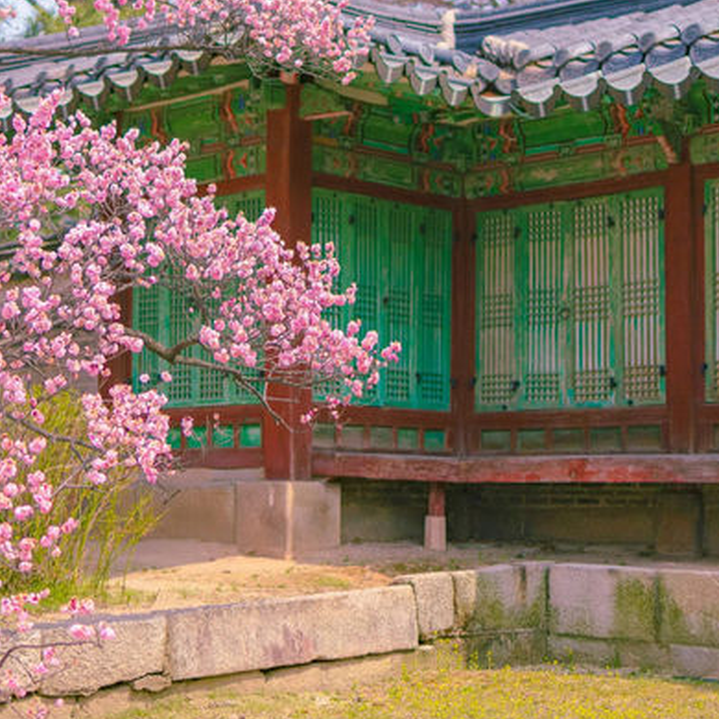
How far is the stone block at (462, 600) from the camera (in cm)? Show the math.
Edge pixels: (462, 570), (466, 627)
Real size: about 31.3 cm
Size in pixels = sqrt((466 - 462)^2 + (627 - 570)^2) = 57 px
Focal length: about 1560 px
Depth = focal length * real size / size in pixels = 1560 * 31.3 / 57 = 856.6 cm
